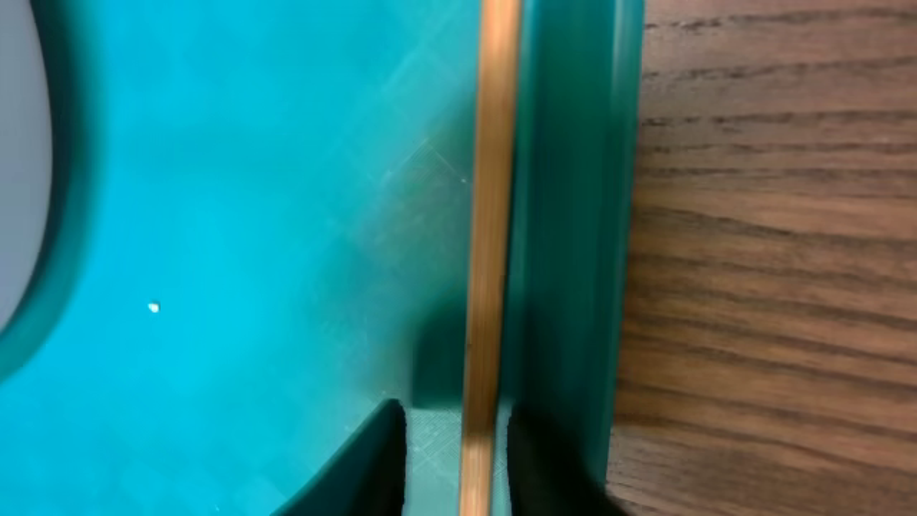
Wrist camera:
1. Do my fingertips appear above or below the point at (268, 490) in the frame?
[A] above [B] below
A
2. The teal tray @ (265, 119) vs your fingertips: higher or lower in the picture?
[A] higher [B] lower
A
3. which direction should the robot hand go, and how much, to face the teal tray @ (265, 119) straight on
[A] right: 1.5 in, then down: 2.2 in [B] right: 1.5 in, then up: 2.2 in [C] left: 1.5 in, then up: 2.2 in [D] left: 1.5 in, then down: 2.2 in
C
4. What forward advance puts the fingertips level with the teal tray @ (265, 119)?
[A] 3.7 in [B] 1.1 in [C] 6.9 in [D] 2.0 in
B
